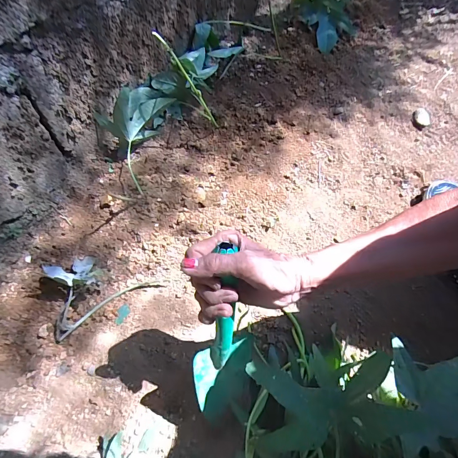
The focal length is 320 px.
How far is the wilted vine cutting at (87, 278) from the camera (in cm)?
48.6
